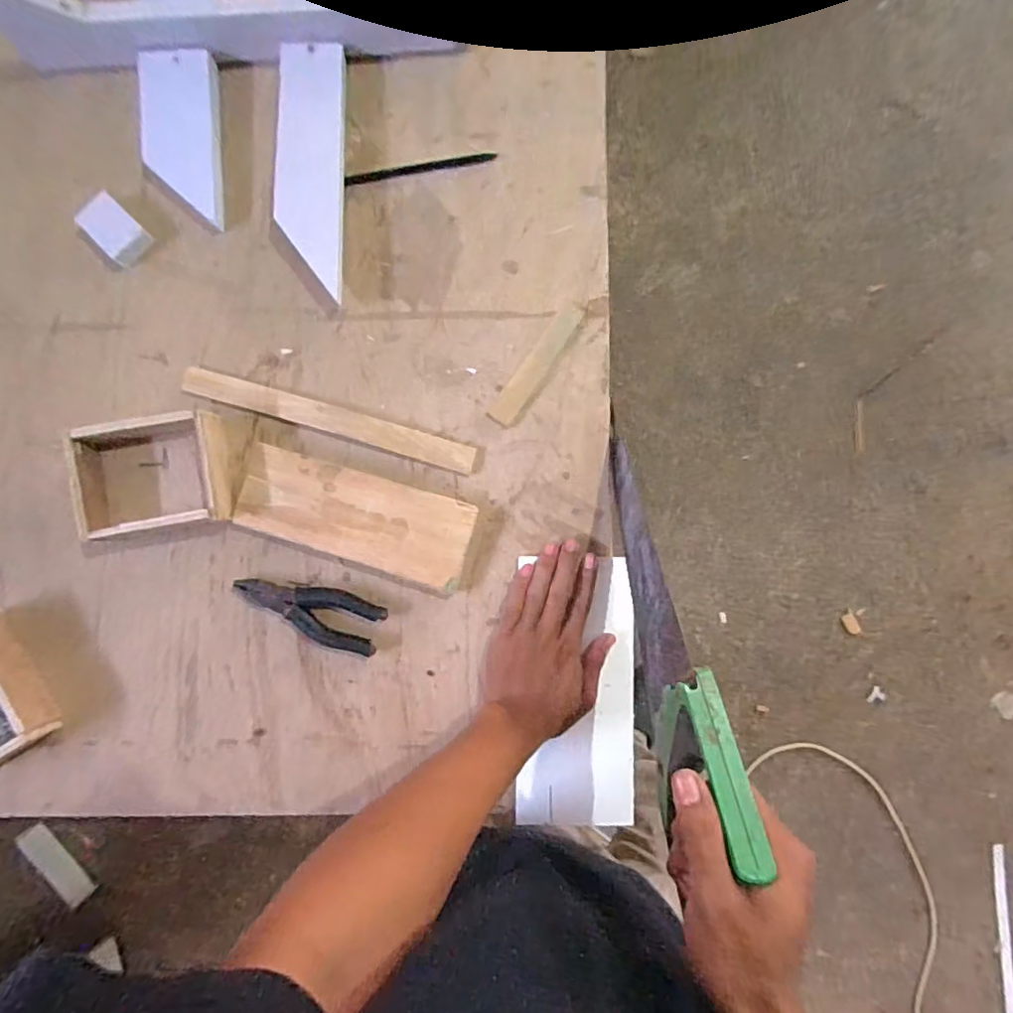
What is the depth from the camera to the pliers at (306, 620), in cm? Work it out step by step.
Edge pixels: (246, 578), (379, 622)
Real size across the line of sight ≈ 13.5 cm
Size in pixels = √((379 - 246)² + (622 - 578)²) = 140 px
Focal length ≈ 560 px
Distance from the camera = focal length · real size / size in pixels = 560 · 13.5 / 140 = 54.0 cm
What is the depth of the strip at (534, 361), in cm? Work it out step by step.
Edge pixels: (581, 305), (497, 423)
Real size across the line of sight ≈ 14.3 cm
Size in pixels = √((581 - 497)² + (423 - 305)²) = 145 px
Distance from the camera = focal length · real size / size in pixels = 560 · 14.3 / 145 = 55.2 cm
